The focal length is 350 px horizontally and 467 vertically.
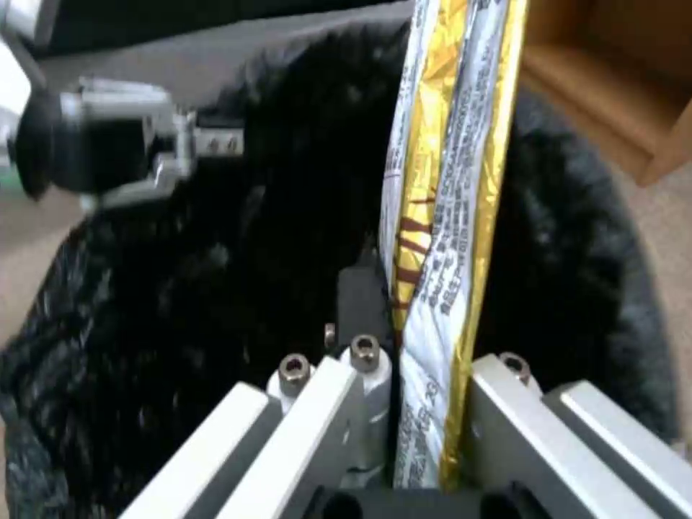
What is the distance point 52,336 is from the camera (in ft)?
0.564

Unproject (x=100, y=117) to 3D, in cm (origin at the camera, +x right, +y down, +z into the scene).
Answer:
(-11.5, -5.0, 16.2)

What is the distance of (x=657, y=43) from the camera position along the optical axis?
0.884 meters

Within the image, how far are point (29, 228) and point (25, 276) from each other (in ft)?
0.276

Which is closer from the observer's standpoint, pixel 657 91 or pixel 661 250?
pixel 661 250

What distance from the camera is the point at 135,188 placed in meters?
0.183

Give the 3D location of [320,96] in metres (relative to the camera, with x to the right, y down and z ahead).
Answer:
(-0.017, -0.078, 0.220)

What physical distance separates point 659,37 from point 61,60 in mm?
1281

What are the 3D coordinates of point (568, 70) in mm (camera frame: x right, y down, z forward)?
(546, -353, 861)

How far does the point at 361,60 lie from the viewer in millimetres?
210

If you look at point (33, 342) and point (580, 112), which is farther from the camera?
point (580, 112)

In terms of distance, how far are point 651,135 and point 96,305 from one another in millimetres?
954

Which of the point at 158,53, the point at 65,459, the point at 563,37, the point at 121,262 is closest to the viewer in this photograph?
the point at 65,459

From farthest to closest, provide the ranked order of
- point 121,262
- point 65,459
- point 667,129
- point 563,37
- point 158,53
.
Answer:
1. point 563,37
2. point 667,129
3. point 158,53
4. point 121,262
5. point 65,459

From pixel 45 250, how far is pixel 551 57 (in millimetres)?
1126

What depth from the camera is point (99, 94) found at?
0.165 meters

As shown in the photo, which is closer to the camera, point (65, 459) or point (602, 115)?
point (65, 459)

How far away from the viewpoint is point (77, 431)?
169mm

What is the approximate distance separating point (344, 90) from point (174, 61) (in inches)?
19.73

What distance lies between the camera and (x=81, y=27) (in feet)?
1.693

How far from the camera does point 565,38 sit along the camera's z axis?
959mm

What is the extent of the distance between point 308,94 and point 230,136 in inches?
2.05

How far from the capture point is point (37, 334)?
169mm
